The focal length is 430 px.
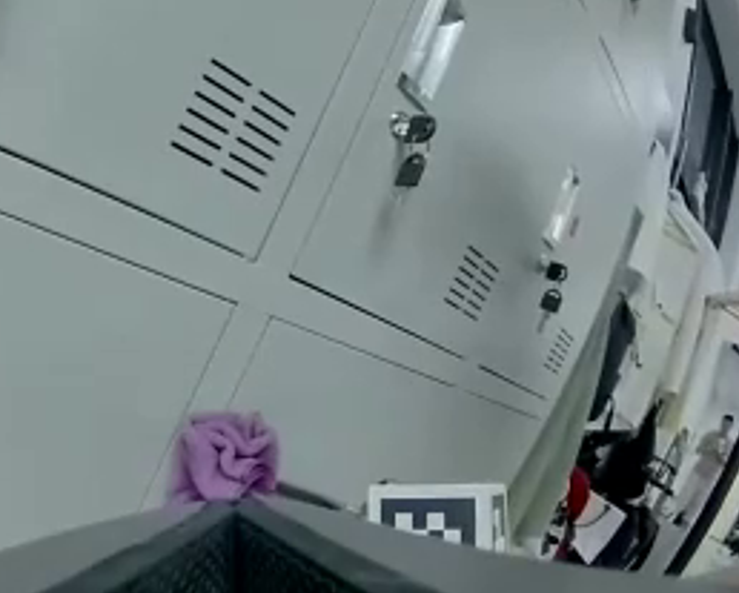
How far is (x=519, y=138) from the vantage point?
0.446 meters

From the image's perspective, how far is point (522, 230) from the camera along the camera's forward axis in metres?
0.492

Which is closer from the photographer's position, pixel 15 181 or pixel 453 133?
pixel 15 181

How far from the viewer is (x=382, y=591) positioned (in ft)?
0.228

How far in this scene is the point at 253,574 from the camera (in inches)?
3.61

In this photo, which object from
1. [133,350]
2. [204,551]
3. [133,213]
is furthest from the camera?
[133,350]

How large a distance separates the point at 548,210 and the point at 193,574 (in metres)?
0.533

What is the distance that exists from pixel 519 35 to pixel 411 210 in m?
0.228

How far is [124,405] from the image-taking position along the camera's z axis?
0.242 meters

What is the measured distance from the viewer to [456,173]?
39.1 centimetres

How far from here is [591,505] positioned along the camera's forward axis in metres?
1.855

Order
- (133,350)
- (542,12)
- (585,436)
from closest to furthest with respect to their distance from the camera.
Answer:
(133,350), (542,12), (585,436)

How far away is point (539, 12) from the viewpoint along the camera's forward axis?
1.393 feet

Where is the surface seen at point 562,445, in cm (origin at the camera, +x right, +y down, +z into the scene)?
(51.1, 37.6, 111.7)

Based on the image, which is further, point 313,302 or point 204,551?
point 313,302

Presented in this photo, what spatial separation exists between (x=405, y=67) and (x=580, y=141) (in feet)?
1.064

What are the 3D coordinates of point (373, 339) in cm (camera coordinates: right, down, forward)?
(0.4, 3.7, 37.8)

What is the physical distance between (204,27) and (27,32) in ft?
0.329

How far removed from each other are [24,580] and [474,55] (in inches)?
17.37

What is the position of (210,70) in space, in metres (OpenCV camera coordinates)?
(-0.086, -0.134, 0.223)

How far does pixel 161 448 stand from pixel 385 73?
0.320 meters

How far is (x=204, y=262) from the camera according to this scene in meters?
0.254

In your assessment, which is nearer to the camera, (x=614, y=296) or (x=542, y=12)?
(x=542, y=12)
